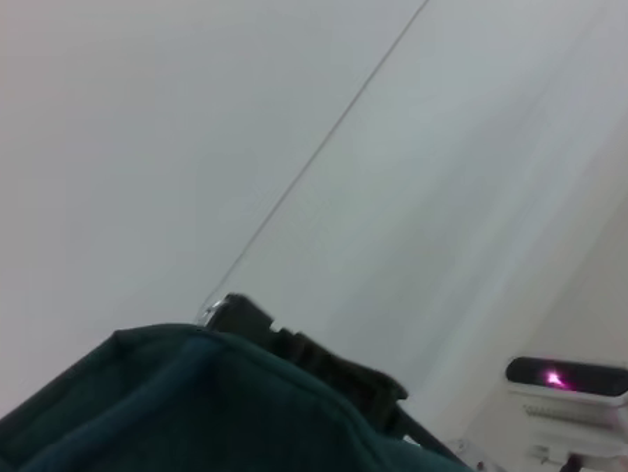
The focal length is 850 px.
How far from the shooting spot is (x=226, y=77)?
0.62m

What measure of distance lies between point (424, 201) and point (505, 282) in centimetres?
45.2

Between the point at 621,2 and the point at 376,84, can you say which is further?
the point at 621,2

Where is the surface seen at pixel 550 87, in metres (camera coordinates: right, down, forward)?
(0.307, -0.193, 1.110)

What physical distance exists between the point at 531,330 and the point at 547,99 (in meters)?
0.66

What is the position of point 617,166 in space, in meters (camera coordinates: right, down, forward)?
(0.547, -0.125, 1.539)

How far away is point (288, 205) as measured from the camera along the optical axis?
775mm

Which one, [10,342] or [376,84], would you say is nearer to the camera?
[10,342]

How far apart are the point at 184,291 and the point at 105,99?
21.8 cm

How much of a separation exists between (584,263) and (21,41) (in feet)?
4.71

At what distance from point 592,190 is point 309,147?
2.940 feet

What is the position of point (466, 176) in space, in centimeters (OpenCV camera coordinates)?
(18.9, -7.3, 105.1)

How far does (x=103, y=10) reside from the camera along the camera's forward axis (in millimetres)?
512

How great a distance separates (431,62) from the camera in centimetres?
84.3

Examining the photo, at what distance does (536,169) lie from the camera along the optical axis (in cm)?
123.0

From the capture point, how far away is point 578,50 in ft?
3.66

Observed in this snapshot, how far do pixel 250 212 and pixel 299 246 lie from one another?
0.11 meters

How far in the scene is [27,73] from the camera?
0.49 metres

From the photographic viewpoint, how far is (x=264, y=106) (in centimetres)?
67.4

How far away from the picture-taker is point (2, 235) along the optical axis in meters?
0.54

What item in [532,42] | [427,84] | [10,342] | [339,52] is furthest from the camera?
[532,42]

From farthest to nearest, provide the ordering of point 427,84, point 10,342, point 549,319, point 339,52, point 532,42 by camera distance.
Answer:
1. point 549,319
2. point 532,42
3. point 427,84
4. point 339,52
5. point 10,342

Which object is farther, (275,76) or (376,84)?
(376,84)
